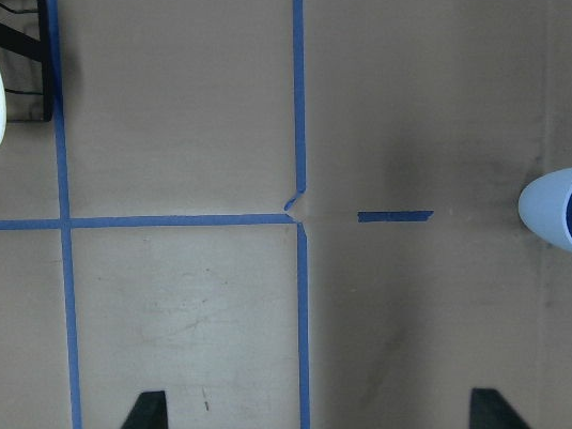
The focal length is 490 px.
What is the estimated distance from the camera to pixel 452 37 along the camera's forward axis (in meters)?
0.476

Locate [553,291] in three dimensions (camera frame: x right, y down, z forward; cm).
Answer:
(26.7, 7.7, 49.4)

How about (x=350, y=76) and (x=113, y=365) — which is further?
(x=113, y=365)

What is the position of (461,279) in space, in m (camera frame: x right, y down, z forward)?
(0.176, 0.065, 0.496)

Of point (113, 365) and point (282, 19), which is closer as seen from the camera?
point (282, 19)

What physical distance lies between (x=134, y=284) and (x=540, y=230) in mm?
391

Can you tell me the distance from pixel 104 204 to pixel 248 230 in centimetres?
14.9

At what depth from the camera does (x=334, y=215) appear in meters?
0.495

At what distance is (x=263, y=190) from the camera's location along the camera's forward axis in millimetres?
495

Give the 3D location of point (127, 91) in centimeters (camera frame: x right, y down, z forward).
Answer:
(-15.7, -12.2, 49.0)

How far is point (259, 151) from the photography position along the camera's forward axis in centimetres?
49.1

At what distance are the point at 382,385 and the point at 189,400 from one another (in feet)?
0.657

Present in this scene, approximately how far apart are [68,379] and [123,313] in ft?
0.305

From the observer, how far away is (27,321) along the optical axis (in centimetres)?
51.4

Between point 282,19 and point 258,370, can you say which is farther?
point 258,370

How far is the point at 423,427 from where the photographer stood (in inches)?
20.11

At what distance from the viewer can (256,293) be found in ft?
1.654

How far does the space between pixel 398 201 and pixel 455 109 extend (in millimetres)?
105

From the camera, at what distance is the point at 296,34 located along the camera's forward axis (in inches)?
18.90

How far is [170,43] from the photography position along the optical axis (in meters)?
0.484

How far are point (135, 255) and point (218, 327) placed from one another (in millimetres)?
113
